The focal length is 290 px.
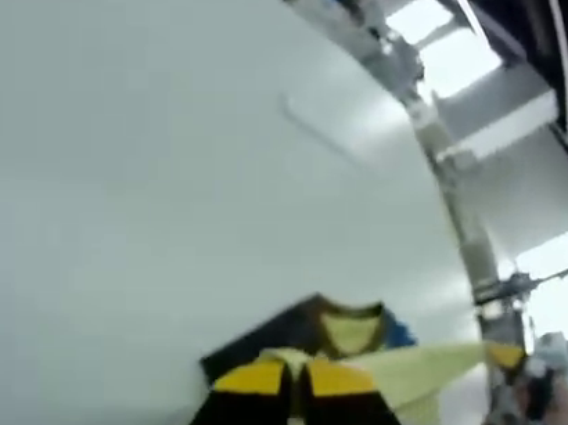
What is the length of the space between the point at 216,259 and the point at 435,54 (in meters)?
6.363

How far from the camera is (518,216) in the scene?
3.577 meters

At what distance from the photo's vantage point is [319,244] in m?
0.324

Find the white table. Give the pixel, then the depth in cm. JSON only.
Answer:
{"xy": [87, 191], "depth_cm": 17.3}

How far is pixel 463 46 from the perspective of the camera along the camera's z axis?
432.9 cm

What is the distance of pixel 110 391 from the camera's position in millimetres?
127

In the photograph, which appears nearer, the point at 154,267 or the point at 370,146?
the point at 154,267

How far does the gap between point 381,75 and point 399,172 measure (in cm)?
190.4

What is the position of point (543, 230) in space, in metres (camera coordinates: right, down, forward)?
(3.990, 0.163, 3.222)

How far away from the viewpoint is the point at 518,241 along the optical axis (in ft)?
11.507

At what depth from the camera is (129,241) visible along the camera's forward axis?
0.182 meters

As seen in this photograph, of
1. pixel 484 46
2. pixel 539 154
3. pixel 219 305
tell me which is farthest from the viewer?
pixel 484 46

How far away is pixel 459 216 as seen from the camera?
4125 mm

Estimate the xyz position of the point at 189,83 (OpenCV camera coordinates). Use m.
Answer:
(-0.104, -0.144, 0.292)

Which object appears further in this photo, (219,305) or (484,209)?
(484,209)

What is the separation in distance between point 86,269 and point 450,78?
19.502 ft

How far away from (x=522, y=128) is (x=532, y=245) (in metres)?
1.814

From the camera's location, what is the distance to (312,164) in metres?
0.390
